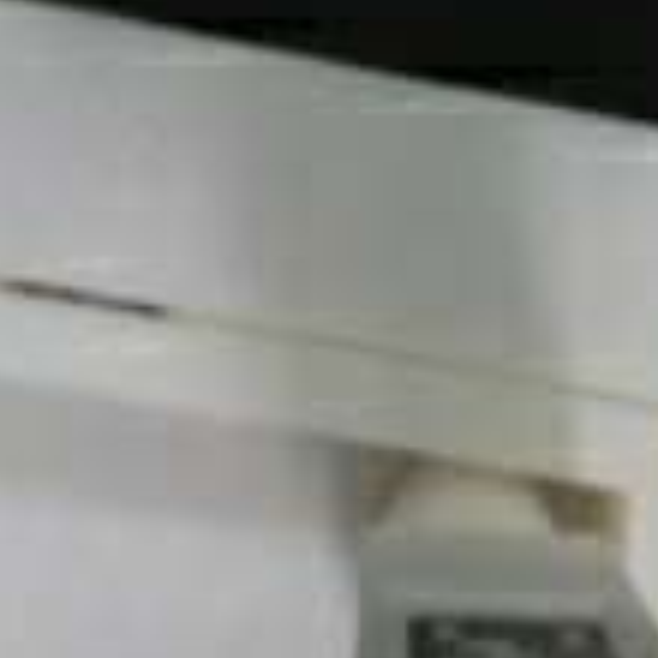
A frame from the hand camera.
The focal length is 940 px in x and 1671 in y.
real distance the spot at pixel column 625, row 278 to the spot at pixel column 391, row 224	3.1 cm
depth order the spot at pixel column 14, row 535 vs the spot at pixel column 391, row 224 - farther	the spot at pixel column 14, row 535
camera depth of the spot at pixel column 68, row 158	12.5 cm
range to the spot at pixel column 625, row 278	11.9 cm
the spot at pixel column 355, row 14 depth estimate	14.7 cm
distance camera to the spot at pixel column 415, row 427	12.3 cm
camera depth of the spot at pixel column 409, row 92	12.0 cm
